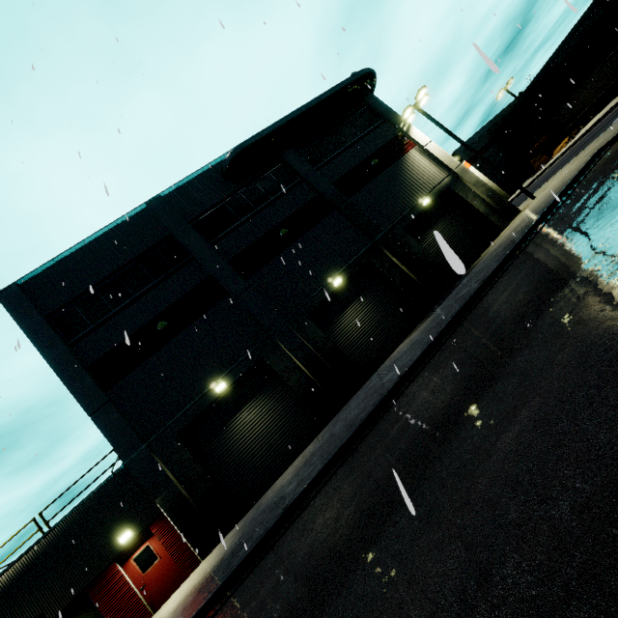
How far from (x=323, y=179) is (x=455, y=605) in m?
19.1

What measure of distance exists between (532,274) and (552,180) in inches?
640

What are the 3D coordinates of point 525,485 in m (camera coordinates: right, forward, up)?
(2.12, 3.02, -1.72)

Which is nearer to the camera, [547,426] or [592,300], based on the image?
[547,426]

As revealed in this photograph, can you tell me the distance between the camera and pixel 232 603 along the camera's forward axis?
680 cm

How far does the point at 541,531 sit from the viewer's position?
253 cm

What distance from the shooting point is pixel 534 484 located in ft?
9.68

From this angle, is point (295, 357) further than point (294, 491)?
Yes

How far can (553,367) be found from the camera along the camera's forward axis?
4.19m

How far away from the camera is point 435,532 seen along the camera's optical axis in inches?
138

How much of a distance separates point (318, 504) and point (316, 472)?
124 centimetres

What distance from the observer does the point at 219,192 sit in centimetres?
1780

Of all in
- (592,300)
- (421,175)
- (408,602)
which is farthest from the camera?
(421,175)

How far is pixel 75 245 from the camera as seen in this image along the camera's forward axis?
15.5m

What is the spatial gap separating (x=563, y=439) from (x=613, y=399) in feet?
1.98

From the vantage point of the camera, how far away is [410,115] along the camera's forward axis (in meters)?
21.2

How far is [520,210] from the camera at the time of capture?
2047 centimetres

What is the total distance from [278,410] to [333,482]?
23.0ft

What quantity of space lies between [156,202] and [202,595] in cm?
1690

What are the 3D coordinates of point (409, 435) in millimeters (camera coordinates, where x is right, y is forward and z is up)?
(2056, 6297, -2568)

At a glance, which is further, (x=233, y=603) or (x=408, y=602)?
(x=233, y=603)

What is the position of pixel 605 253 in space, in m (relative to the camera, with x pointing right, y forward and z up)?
(5.46, 5.68, 1.02)

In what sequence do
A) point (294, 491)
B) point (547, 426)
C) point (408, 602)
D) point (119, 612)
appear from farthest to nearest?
point (119, 612)
point (294, 491)
point (547, 426)
point (408, 602)
